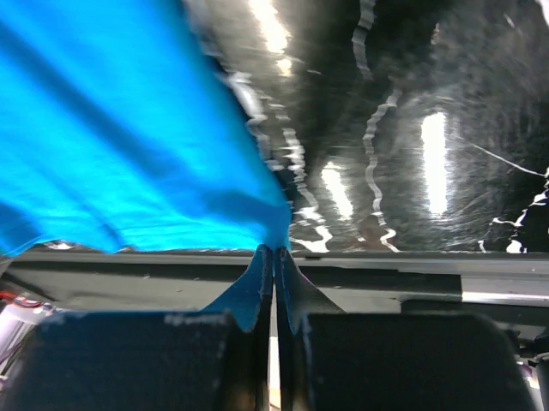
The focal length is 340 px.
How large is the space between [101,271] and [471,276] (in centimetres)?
28.6

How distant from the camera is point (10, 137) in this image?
0.138 meters

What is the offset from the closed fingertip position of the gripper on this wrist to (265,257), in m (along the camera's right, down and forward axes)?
(-0.003, -0.001, -0.022)

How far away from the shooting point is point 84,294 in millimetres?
370

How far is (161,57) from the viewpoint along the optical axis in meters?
0.094

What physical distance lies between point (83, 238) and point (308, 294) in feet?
0.561

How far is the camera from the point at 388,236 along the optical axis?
150 mm

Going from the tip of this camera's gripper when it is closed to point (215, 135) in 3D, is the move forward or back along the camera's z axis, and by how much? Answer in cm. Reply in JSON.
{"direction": "back", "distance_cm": 3.6}

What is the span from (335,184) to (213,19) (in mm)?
70

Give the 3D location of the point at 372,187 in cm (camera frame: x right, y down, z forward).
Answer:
(3.5, -0.8, 12.5)

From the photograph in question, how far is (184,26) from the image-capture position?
8.7 cm

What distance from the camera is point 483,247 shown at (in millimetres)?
140

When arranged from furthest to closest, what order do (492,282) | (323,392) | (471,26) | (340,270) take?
1. (340,270)
2. (492,282)
3. (471,26)
4. (323,392)

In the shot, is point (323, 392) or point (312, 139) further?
point (312, 139)

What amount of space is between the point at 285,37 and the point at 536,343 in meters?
0.209

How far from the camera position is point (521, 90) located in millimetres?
83

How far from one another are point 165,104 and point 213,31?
3.0 cm

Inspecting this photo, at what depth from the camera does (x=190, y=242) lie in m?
0.181

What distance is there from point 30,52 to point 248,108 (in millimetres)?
68

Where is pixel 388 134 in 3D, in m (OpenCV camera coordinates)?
(0.034, -0.023, 0.103)

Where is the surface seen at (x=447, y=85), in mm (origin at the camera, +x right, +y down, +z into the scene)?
(44, -32, 86)

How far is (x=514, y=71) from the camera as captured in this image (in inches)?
3.14

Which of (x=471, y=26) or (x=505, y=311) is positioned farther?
(x=505, y=311)

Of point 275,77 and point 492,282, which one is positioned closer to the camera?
point 275,77

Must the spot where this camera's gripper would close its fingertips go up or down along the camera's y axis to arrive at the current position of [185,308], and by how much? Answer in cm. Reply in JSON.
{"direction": "down", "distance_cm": 7.6}

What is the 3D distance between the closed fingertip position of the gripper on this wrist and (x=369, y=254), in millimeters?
59

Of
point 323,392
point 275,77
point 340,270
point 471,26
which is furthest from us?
point 340,270
